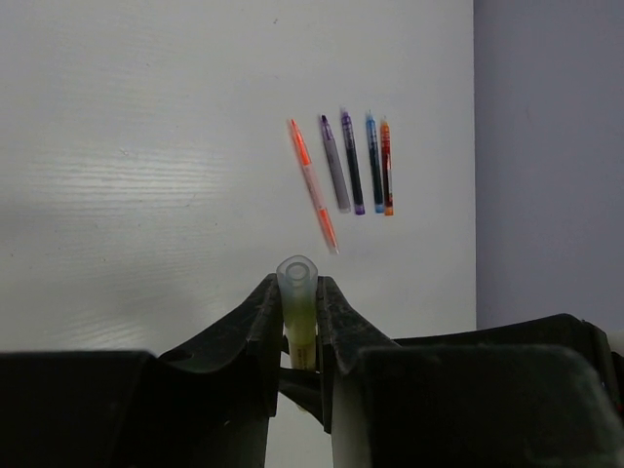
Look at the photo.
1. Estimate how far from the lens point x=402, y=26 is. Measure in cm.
48.9 centimetres
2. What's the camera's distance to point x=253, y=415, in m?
0.075 metres
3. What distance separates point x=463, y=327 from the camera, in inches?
26.2 inches
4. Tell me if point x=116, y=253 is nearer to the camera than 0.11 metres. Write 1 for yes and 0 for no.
0
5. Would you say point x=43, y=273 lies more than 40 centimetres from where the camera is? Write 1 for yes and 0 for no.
0
